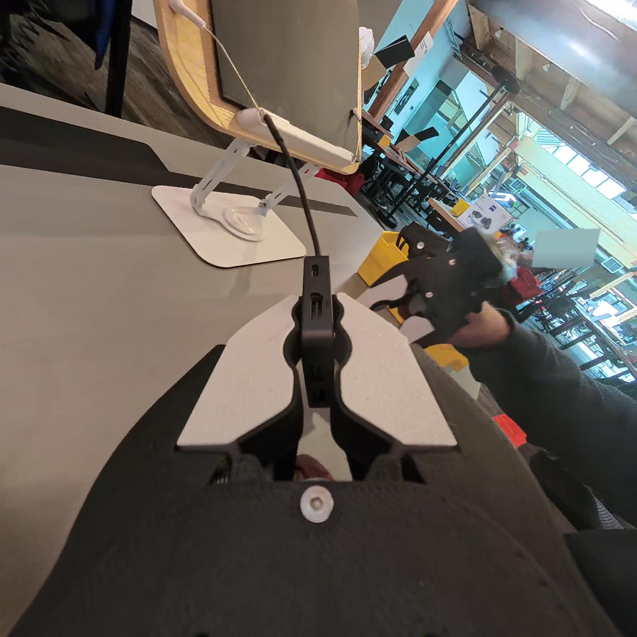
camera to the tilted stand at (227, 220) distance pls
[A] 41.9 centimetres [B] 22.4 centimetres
A

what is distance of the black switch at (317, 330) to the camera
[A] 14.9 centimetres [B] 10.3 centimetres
B

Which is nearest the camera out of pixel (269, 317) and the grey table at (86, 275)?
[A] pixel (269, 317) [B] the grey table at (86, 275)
A

